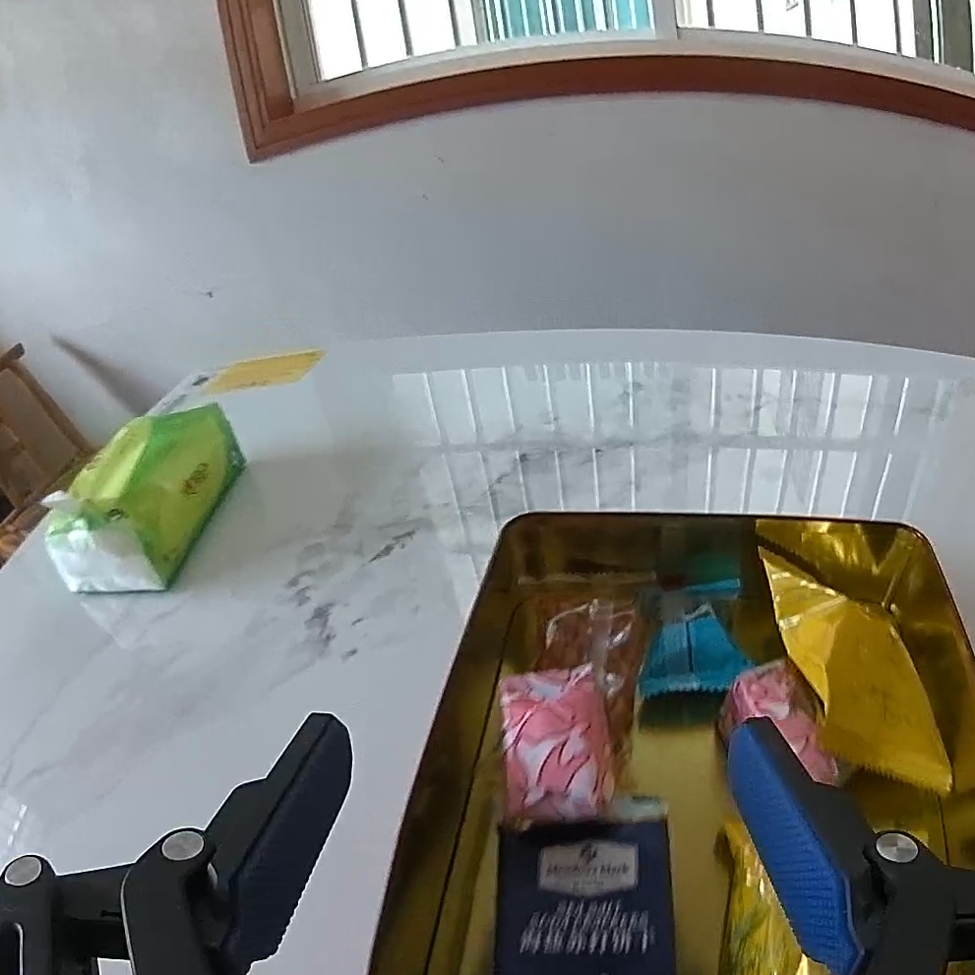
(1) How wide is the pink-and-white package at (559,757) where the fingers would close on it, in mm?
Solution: The pink-and-white package at (559,757): about 32 mm.
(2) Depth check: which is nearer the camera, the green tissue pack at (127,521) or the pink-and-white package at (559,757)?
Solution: I'd say the pink-and-white package.
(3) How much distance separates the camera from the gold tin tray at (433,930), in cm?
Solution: The camera is 16.1 cm from the gold tin tray at (433,930).
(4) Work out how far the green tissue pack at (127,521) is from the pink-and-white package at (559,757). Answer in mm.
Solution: ~285 mm
